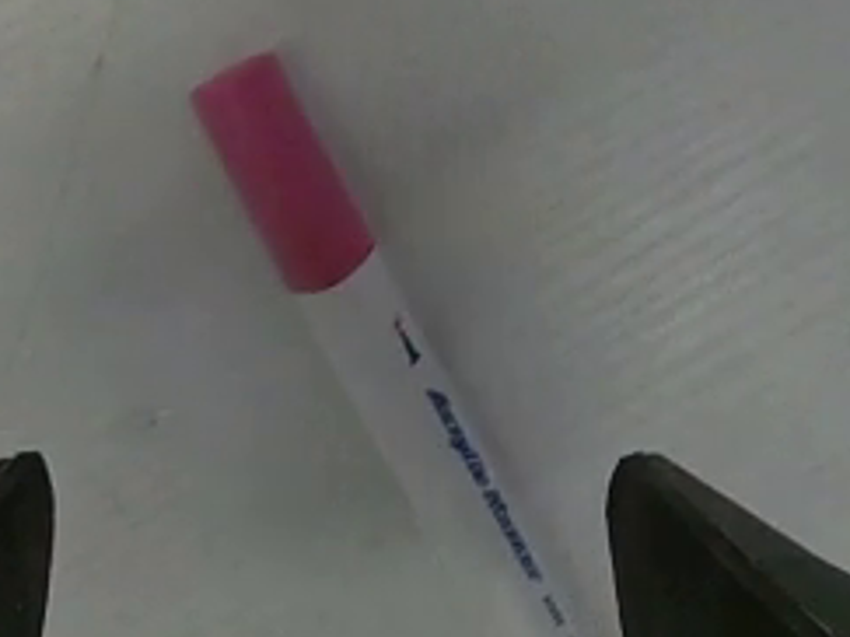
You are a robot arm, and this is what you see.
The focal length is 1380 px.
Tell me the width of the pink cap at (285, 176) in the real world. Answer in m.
About 0.013 metres
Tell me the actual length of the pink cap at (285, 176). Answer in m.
About 0.031 metres
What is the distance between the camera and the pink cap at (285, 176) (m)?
About 0.180 metres
